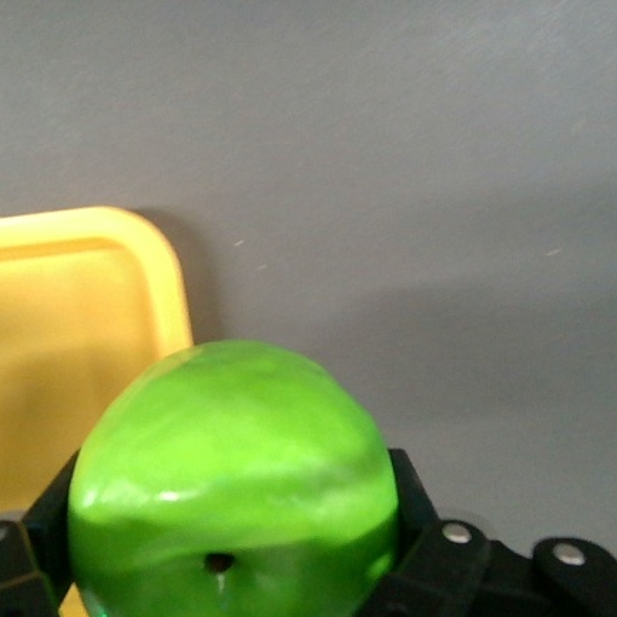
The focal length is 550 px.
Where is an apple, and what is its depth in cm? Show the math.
Pixel: (235, 485)
Opposite edges: (71, 480), (395, 480)
Size in pixels = 395 − 71 = 324 px
Real size ≈ 7.7 cm
Depth = focal length × real size / size in pixels = 550 × 7.7 / 324 = 13.1 cm
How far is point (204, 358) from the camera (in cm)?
15.2
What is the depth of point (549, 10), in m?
0.261
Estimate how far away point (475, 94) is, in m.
0.269
